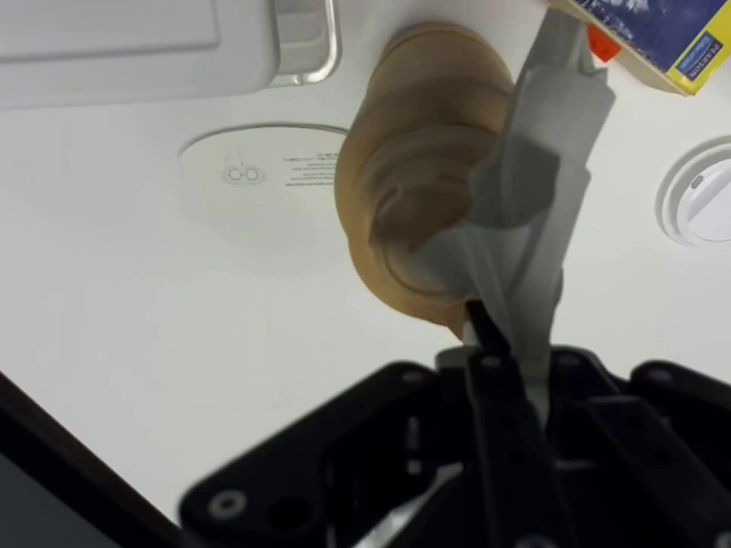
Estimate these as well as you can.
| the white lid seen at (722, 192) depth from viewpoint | 40 centimetres |
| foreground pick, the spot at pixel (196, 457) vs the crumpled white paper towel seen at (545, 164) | The crumpled white paper towel seen at (545, 164) |
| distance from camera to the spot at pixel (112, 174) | 44 centimetres |
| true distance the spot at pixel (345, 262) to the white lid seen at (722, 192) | 29 centimetres |
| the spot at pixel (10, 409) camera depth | 163 centimetres |
